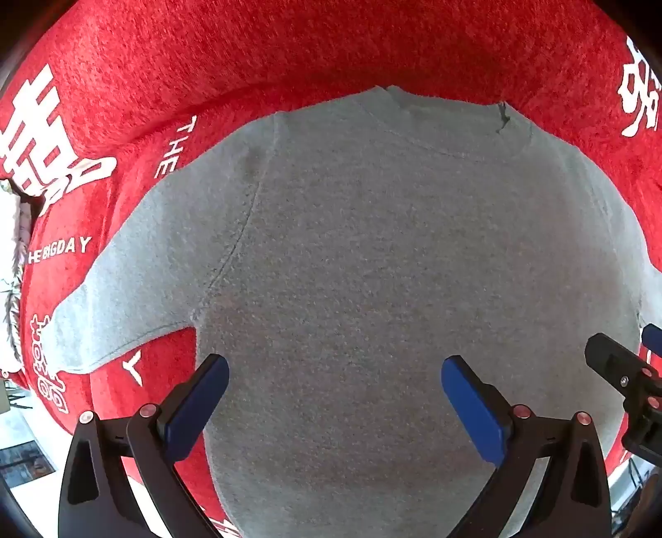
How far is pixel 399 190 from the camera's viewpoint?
17.5 cm

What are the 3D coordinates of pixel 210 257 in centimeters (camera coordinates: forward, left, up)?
(17.2, 8.9, 1.7)

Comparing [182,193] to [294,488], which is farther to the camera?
[182,193]

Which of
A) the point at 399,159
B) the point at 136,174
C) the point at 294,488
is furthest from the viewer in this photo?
the point at 136,174

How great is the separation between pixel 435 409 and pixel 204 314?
16.9cm

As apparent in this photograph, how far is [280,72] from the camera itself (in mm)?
170

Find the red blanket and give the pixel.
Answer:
(314, 49)

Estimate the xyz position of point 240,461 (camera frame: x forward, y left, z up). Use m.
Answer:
(0.142, 0.067, -0.130)

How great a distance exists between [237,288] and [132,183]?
9.84 inches

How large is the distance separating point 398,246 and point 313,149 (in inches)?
4.06

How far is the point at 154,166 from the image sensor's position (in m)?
0.231

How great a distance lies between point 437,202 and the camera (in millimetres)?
170

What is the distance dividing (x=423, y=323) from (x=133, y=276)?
25.1 cm

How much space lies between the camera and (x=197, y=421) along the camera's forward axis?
77mm

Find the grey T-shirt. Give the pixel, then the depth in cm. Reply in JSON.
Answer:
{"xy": [372, 257], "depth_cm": 16.9}

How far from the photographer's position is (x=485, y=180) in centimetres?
17.1

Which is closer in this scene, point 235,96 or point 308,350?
point 308,350

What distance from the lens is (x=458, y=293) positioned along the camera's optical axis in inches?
6.19

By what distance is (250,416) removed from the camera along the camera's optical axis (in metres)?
0.148
